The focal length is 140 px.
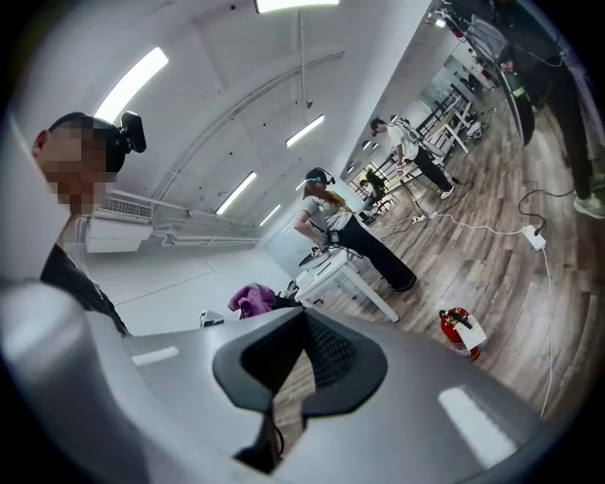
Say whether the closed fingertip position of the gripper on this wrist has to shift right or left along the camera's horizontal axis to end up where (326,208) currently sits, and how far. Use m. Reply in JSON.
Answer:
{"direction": "right", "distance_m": 0.173}

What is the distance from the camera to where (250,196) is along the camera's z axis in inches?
182.76

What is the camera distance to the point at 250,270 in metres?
4.36

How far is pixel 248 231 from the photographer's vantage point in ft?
18.45

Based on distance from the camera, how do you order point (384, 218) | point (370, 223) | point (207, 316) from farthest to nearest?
point (370, 223), point (384, 218), point (207, 316)

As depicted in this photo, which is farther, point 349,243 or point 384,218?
point 384,218

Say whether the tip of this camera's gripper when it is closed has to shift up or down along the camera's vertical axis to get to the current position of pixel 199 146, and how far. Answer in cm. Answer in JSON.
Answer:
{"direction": "up", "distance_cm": 146.6}

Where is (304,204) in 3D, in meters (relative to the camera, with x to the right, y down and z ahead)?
(-0.012, -0.258, 1.120)

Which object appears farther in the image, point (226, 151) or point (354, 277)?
point (226, 151)

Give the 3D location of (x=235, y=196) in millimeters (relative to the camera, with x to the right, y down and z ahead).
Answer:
(-1457, -846, 2725)

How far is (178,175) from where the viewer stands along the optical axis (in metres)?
1.73

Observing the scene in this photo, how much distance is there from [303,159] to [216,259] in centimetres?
487.4

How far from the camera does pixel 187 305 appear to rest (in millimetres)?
1764

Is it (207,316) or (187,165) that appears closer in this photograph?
(207,316)

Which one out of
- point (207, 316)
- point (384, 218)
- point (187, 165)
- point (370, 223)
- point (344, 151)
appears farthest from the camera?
point (344, 151)

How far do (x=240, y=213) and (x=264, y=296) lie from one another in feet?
17.74

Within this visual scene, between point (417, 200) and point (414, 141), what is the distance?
128.7 centimetres

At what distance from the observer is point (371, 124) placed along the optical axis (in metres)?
1.67

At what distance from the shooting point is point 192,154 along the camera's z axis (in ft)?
5.54

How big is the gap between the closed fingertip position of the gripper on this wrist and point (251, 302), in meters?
0.16

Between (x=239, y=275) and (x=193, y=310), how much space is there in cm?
188.8

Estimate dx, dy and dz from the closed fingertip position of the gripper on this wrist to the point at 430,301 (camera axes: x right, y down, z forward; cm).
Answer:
(97.5, 44.7, 74.8)

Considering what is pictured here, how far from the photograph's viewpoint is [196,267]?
101.40 inches

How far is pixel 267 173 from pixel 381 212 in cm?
377.6

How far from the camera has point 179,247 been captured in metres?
2.52

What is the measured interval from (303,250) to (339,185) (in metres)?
2.98

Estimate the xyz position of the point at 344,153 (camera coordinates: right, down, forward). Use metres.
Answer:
(1.498, -3.283, 5.074)
